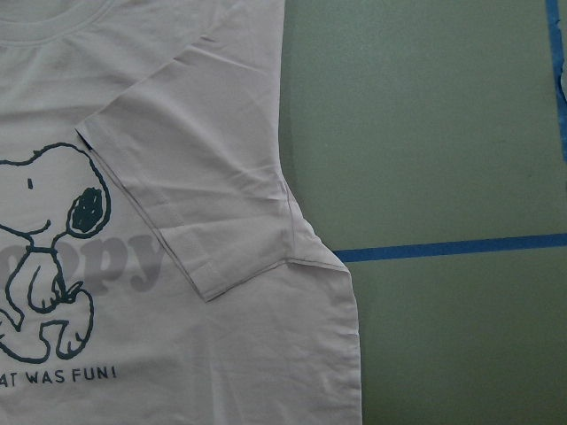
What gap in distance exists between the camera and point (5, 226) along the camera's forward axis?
1.072 feet

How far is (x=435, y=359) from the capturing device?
0.317 m

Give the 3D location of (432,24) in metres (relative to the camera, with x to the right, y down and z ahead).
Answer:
(0.121, -0.153, 0.334)

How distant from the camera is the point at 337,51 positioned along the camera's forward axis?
33.4cm

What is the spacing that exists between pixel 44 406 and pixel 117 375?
62 millimetres

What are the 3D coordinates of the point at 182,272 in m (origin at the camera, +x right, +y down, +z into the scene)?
(-0.080, 0.048, 0.319)

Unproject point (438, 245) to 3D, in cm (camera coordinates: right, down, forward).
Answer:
(12.2, 2.7, 32.3)

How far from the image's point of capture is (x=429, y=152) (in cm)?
32.8

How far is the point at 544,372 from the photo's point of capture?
1.034 ft

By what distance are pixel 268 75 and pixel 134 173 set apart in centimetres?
13.4

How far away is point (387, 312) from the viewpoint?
32.1cm

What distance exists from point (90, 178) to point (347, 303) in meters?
0.227

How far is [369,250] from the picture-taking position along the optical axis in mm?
324

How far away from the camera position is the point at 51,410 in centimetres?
31.6

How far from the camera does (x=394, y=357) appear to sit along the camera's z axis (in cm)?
31.8

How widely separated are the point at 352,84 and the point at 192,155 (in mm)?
141

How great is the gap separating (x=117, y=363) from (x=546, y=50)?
423mm

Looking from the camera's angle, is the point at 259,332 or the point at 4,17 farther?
the point at 4,17

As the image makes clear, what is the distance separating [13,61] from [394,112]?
1.036 feet
